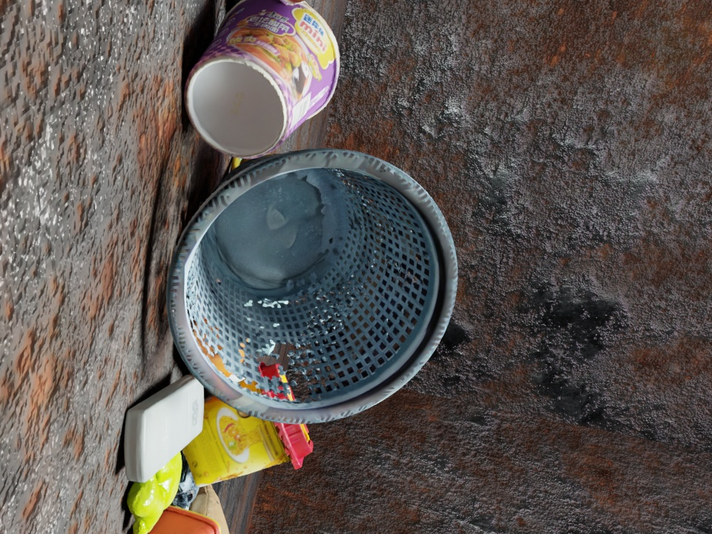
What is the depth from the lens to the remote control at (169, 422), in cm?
59.1
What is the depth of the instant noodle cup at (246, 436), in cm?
73.0
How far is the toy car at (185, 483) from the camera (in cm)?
78.5
